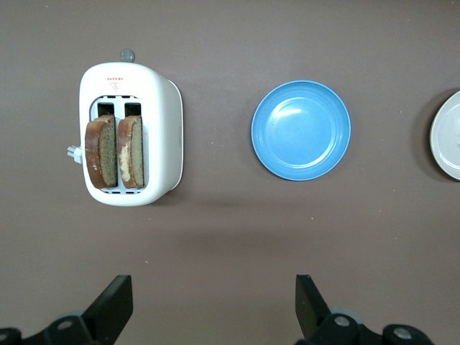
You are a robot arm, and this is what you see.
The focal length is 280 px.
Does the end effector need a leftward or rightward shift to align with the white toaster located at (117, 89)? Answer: Left.
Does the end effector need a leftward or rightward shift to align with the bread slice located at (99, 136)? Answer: Left.
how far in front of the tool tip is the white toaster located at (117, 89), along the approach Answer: 26.0 centimeters.
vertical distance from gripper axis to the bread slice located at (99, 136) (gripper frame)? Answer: 9.7 centimeters up.
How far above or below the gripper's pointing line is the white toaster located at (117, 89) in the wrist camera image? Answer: 16.7 centimeters up.
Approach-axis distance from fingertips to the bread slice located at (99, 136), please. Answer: 21.8 centimeters.
